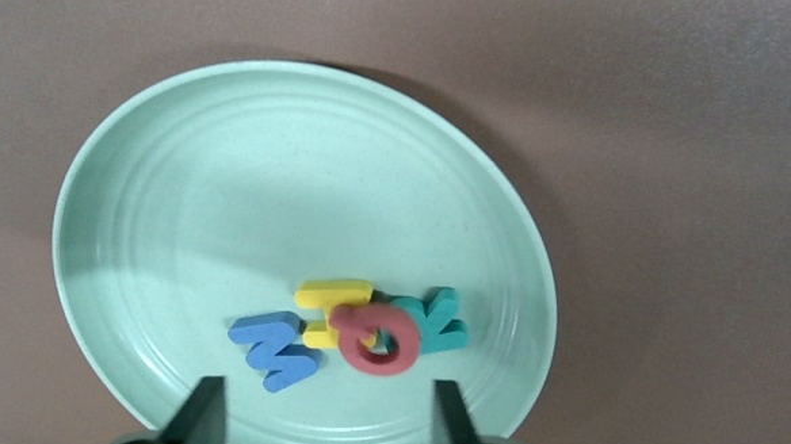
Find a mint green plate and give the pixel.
x=249, y=183
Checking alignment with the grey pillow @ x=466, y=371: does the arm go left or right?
not visible
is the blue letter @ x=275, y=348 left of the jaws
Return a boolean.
true
